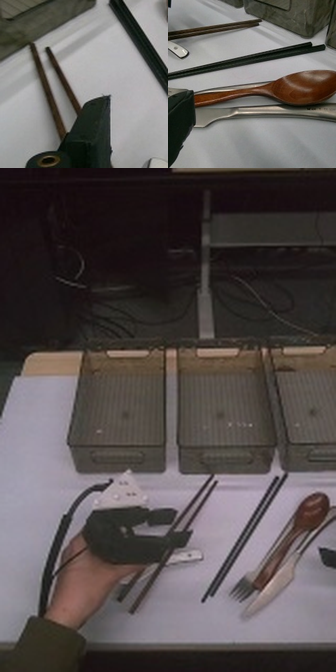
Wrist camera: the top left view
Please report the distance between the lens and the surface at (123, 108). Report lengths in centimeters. about 19.3 centimeters
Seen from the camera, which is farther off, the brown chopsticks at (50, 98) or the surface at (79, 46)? the surface at (79, 46)
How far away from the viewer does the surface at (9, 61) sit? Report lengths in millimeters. about 216 millimeters
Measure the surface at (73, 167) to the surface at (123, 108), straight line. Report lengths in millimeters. about 123 millimeters
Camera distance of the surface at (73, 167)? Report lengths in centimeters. about 7.4 centimeters
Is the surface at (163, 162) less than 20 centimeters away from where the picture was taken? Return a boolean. true
